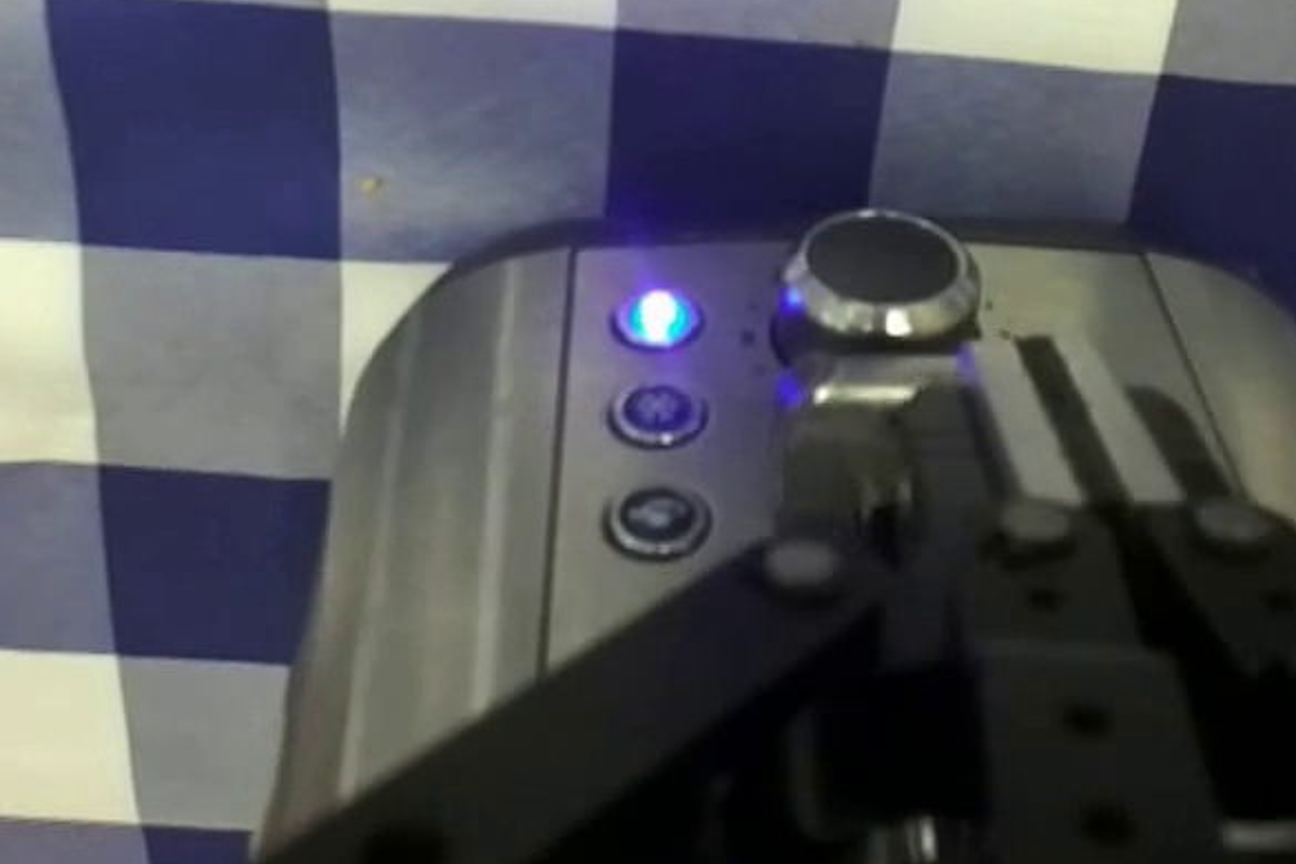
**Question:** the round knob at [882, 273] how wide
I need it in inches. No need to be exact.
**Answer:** 1 in

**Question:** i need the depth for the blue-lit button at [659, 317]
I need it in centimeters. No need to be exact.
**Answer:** 21 cm

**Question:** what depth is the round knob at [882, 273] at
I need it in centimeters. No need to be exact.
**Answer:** 20 cm

